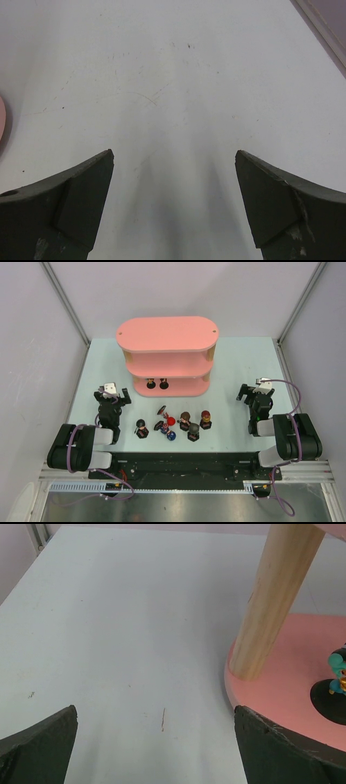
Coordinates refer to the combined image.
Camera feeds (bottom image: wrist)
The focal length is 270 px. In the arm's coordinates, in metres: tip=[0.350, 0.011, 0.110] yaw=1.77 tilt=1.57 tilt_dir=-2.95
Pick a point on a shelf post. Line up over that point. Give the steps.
Shelf post: pixel (276, 589)
Going straight down, the gripper lands at: (158, 778)
Gap right in the image ~ 0.080 m
Gap up in the image ~ 0.075 m
Image right, in the arm's axes = (cos(yaw), sin(yaw)) = (cos(1.77), sin(1.77)) = (-0.198, 0.980)
Image up, in the arm's axes = (-sin(yaw), cos(yaw)) = (-0.980, -0.198)
Move = gap right * image right + gap up * image up = 0.080 * (-0.198, 0.980) + 0.075 * (-0.980, -0.198) = (-0.089, 0.064) m
Goal = tip + move = (0.350, 0.011) + (-0.089, 0.064) = (0.261, 0.075) m
Length of the move = sqrt((-0.089)**2 + 0.064**2) = 0.110 m
Lined up before the move (within 0.02 m)? 0.110 >= 0.02, so no
